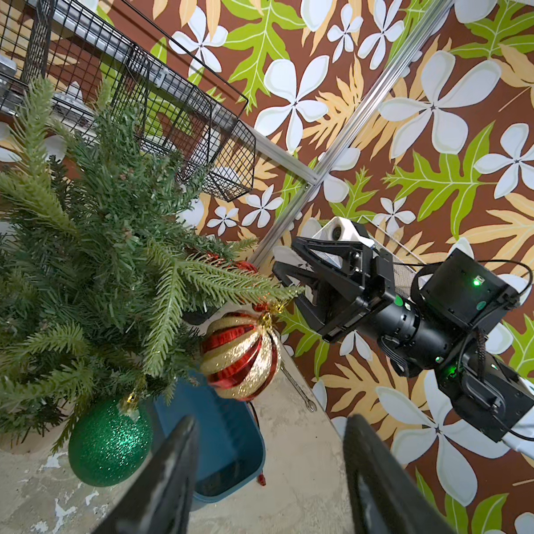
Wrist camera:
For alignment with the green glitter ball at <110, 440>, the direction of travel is left.
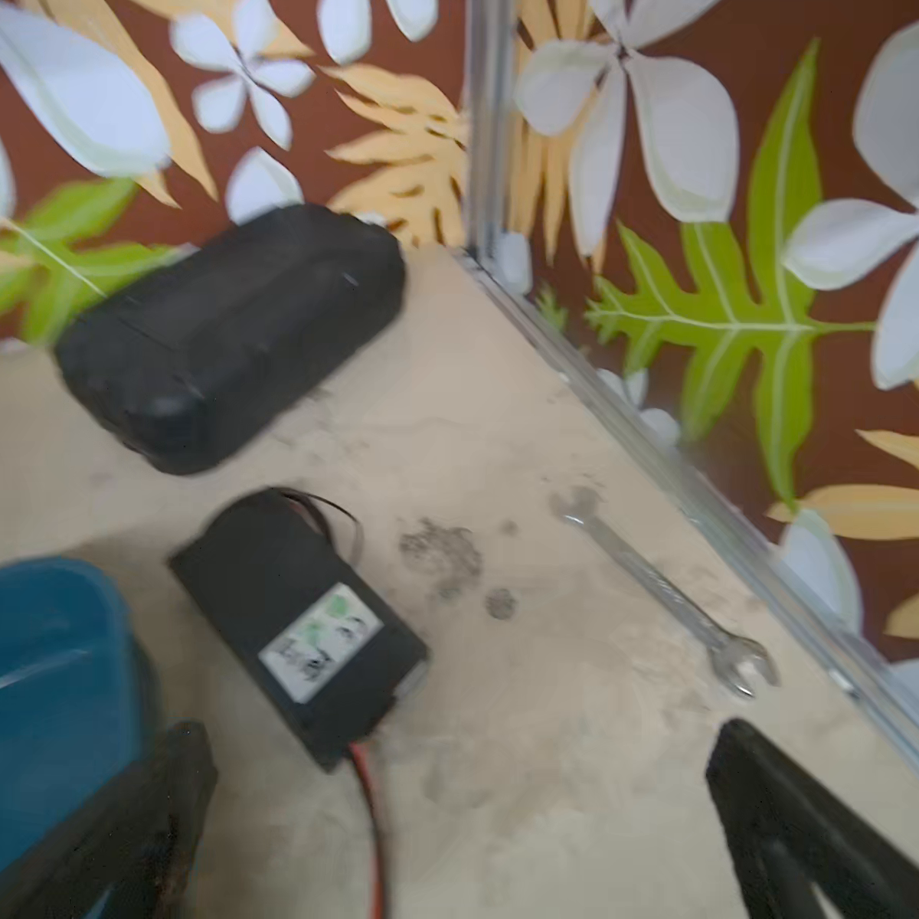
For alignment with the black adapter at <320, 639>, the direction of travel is left.
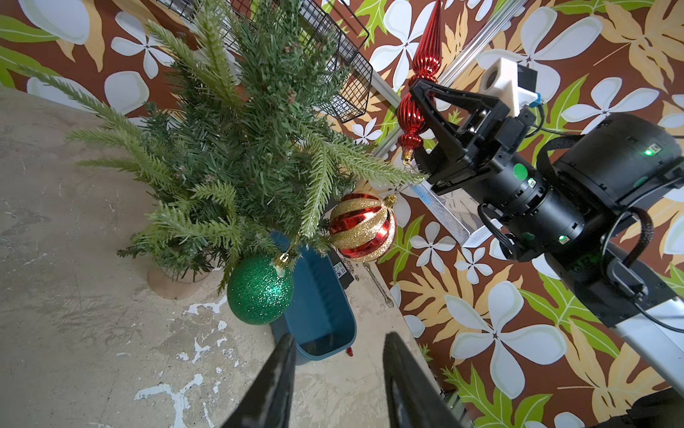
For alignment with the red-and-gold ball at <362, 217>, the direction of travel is right.
